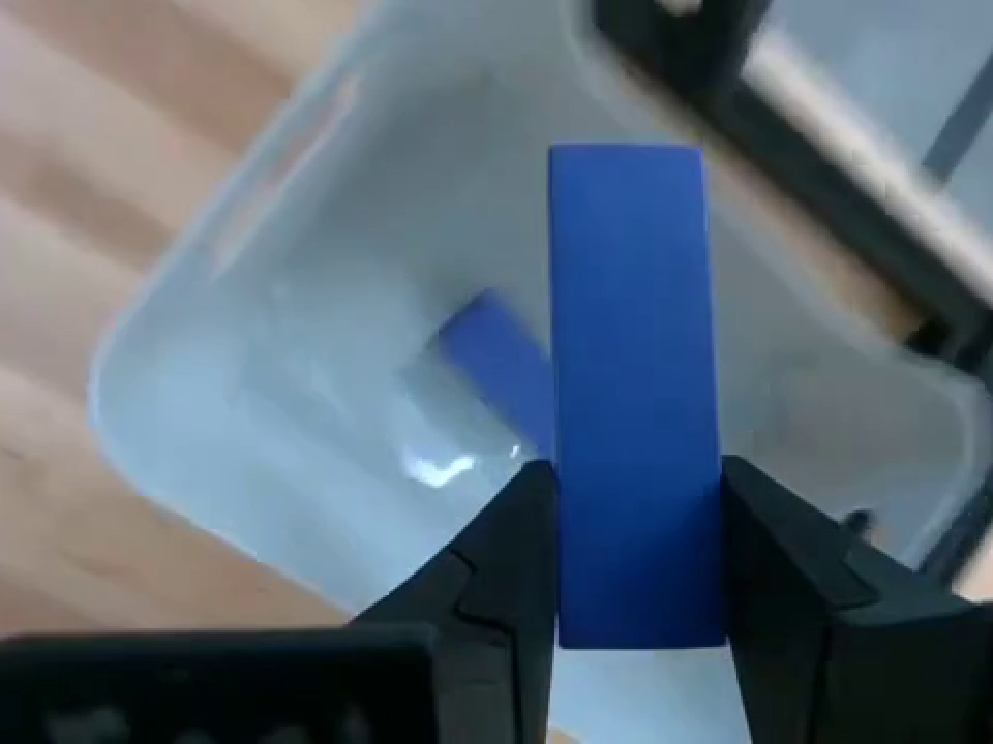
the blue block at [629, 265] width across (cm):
2.2
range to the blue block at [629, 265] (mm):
97
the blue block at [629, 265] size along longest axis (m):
0.071
